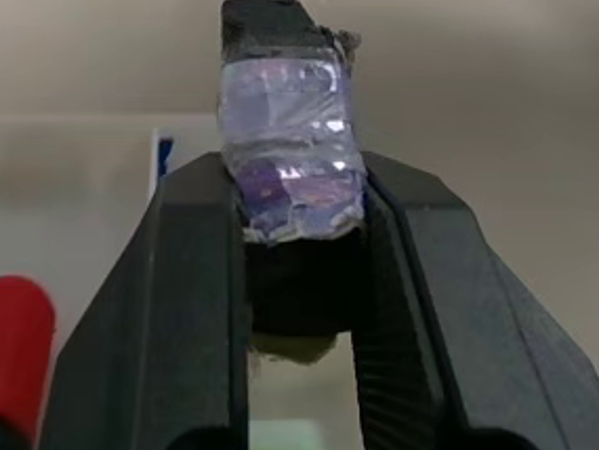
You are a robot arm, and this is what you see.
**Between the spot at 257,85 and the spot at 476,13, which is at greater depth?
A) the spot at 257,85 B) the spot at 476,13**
B

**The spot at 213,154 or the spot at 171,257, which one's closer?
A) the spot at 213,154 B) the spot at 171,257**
B

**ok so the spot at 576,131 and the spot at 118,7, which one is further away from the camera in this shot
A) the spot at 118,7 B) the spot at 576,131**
A

